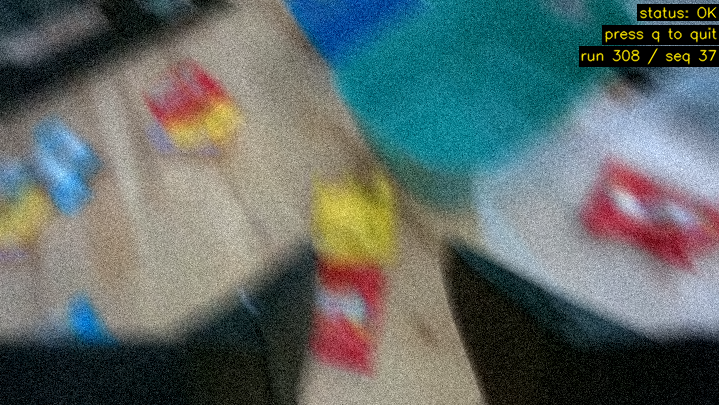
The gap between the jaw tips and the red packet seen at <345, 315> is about 16.2 centimetres.
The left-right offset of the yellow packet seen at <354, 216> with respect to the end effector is 1.3 centimetres to the left.
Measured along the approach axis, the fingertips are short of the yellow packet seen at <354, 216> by 16.4 centimetres.
